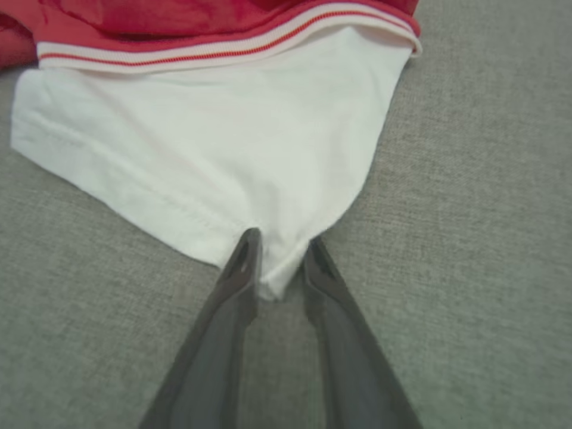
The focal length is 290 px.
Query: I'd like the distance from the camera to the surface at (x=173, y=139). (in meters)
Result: 0.110 metres
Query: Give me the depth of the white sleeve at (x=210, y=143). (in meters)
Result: 0.110 metres
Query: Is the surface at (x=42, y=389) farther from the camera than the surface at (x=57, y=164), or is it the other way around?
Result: the surface at (x=57, y=164)
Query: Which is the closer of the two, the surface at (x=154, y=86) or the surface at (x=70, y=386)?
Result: the surface at (x=70, y=386)
